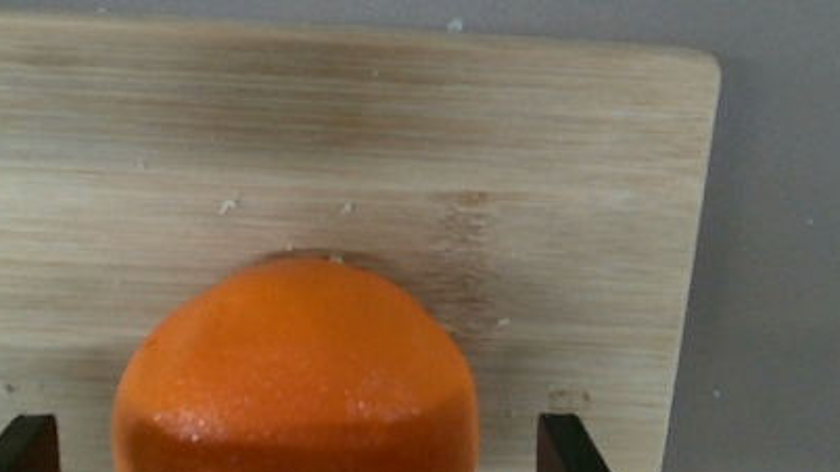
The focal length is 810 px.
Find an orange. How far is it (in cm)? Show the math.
Pixel: (295, 420)
Opposite edges: (113, 437), (477, 437)
Size in pixels = 477 - 113 = 364 px
Physical size ~ 7.0 cm
Depth = focal length * physical size / size in pixels = 810 * 7.0 / 364 = 15.6 cm
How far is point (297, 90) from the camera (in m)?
0.183
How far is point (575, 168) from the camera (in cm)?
18.8
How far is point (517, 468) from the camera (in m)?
0.204
